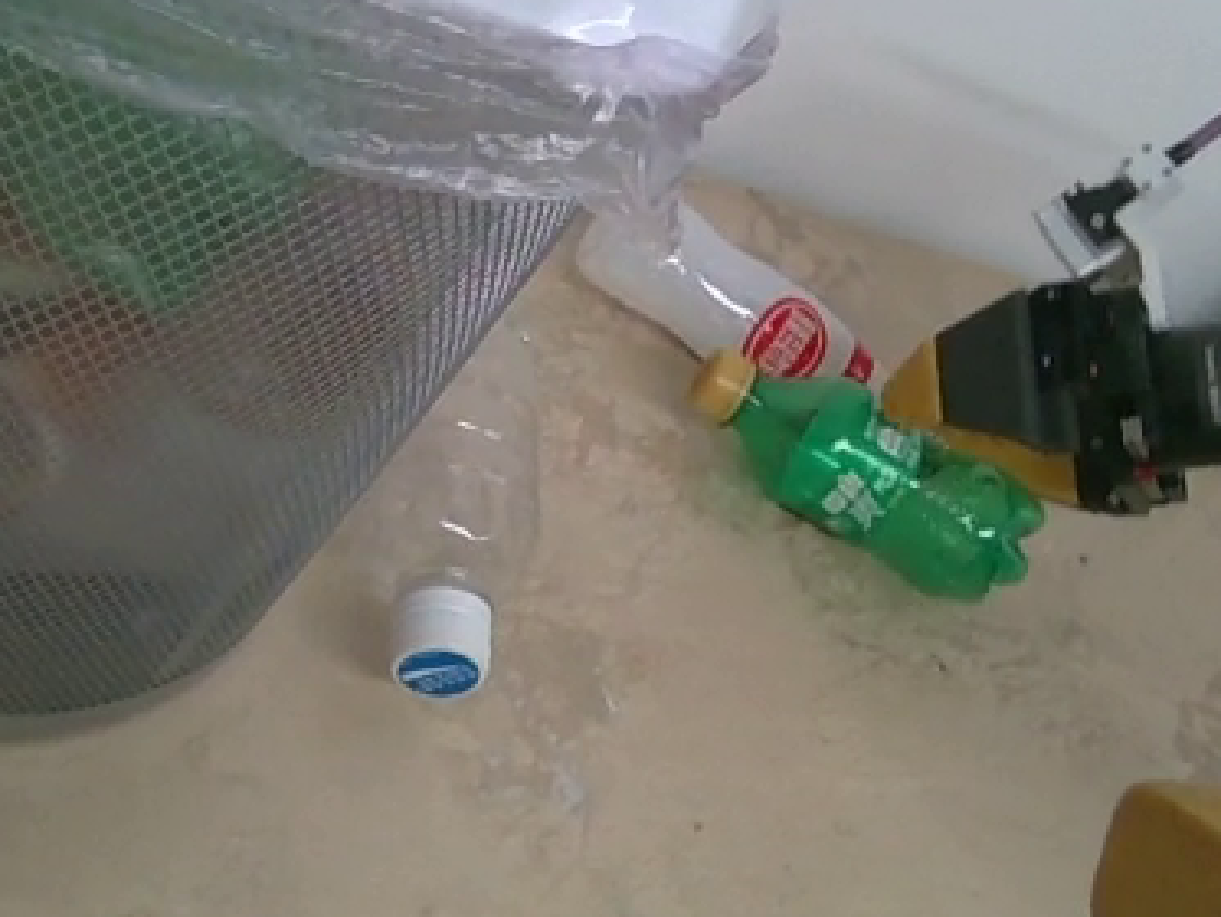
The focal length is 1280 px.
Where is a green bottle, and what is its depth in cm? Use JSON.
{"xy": [934, 512], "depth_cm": 54.8}
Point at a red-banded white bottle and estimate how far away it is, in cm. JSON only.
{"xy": [666, 263], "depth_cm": 57.9}
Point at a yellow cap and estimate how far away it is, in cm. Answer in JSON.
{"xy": [725, 381], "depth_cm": 54.3}
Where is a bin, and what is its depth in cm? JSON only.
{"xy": [27, 250], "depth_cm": 20.7}
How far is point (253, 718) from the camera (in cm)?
38.1
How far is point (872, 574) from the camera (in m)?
0.567
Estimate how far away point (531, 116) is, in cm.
18.4
